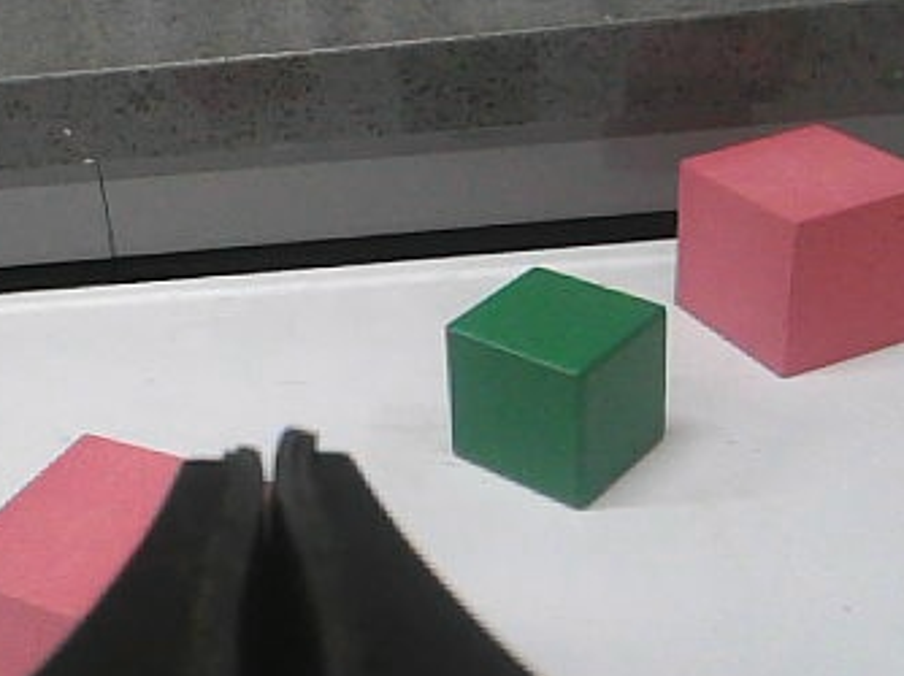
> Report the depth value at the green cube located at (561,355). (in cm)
I'd estimate 38.9cm.
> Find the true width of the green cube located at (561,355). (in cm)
Probably around 6.6cm.
